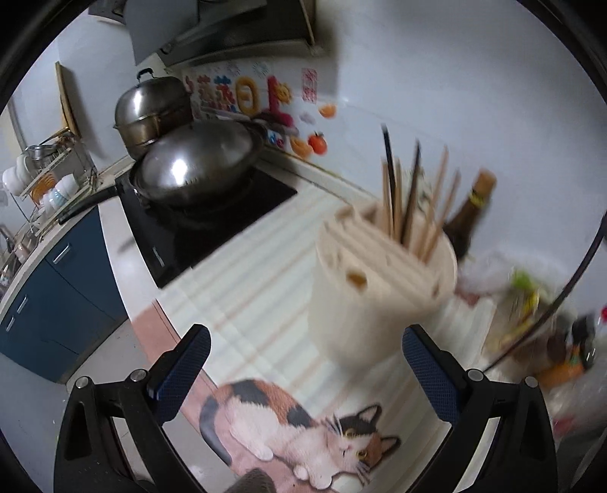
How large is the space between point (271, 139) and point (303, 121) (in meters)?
0.155

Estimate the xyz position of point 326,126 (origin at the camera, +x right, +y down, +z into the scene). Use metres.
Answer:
(0.048, -0.298, 0.465)

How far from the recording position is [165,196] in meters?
0.369

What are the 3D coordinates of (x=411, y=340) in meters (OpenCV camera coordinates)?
(0.050, 0.039, 0.096)

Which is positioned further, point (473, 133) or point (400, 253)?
point (473, 133)

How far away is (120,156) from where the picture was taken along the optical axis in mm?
722

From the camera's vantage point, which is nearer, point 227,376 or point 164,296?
point 227,376

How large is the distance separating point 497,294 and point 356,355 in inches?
14.76

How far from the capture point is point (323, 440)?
0.843 ft

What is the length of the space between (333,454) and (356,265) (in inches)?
11.01

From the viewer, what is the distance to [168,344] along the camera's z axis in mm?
337

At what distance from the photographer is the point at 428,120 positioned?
0.995 feet

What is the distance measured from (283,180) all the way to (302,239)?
0.220 metres

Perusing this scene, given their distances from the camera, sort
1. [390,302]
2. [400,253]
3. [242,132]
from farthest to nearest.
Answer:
[242,132] > [400,253] > [390,302]

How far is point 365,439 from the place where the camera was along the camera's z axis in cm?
25.5

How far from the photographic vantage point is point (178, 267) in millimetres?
431

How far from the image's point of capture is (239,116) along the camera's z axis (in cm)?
64.6
